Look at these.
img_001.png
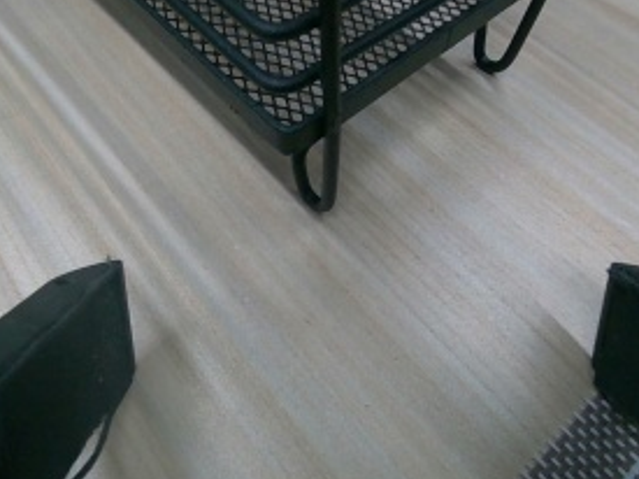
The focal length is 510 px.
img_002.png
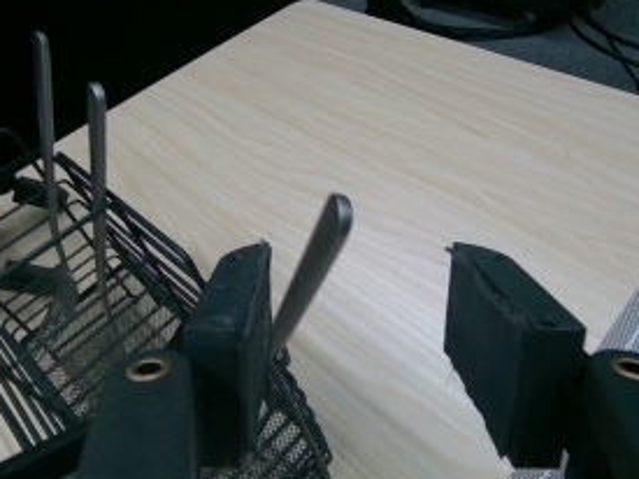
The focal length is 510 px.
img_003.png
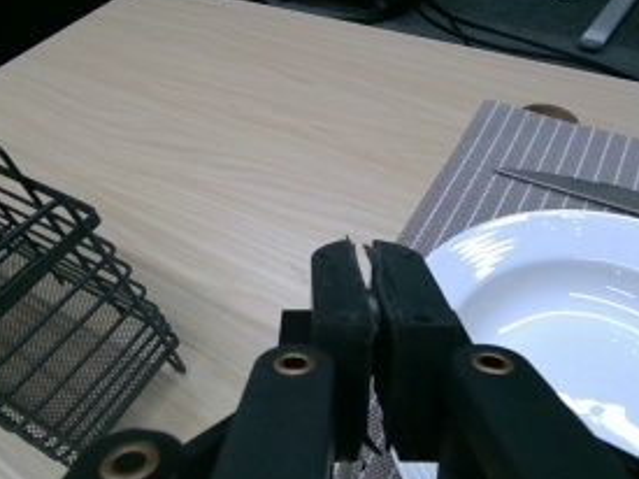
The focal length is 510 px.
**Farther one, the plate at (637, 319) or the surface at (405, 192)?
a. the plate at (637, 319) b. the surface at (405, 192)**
b.

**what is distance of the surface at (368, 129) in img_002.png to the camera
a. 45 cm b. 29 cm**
a.

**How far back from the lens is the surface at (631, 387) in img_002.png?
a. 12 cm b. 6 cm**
b.

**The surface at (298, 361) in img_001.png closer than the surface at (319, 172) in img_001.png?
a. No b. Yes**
b.

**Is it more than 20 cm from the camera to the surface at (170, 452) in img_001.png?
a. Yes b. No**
b.

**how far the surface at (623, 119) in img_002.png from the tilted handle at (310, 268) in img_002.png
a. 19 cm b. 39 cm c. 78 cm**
b.

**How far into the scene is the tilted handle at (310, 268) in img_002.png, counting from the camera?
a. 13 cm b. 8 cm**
a.

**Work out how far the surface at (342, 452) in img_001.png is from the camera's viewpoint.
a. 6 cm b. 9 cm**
b.

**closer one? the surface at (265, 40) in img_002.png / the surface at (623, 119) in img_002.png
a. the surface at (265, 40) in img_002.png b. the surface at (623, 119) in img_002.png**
b.

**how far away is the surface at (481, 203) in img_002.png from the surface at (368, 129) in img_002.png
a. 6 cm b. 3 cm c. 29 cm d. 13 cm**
d.

